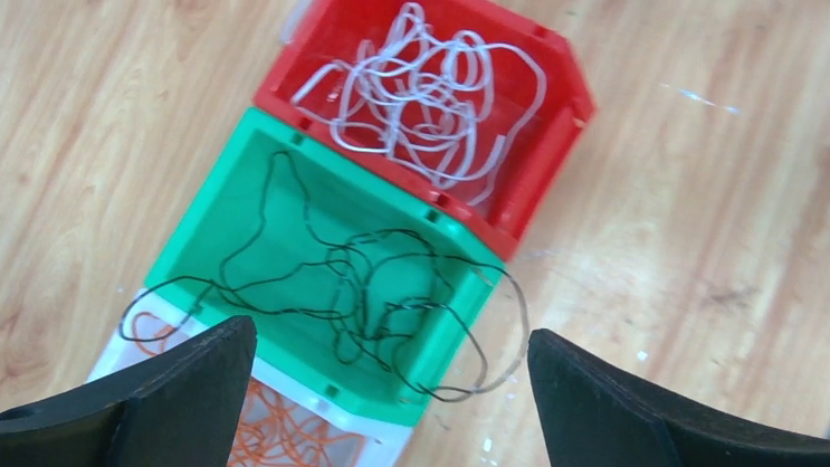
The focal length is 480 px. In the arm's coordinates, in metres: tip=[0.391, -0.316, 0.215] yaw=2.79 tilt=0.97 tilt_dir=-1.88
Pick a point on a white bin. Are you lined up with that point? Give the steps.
White bin: pixel (385, 458)
Where the gripper would land if it went straight down: (407, 325)
Gap right in the image ≈ -0.011 m
Gap up in the image ≈ -0.084 m
Image right, in the arm's axes = (cos(yaw), sin(yaw)) = (cos(2.79), sin(2.79)) = (-0.939, 0.344)
Image up, in the arm's axes = (-sin(yaw), cos(yaw)) = (-0.344, -0.939)
Move = gap right × image right + gap up × image up = -0.011 × (-0.939, 0.344) + (-0.084) × (-0.344, -0.939) = (0.039, 0.075) m
New position = tip + move = (0.391, -0.316) + (0.039, 0.075) = (0.430, -0.241) m
Length of the move = √(0.039² + 0.075²) = 0.085 m
Lined up (within 0.02 m)? 0.085 ≥ 0.02, so no
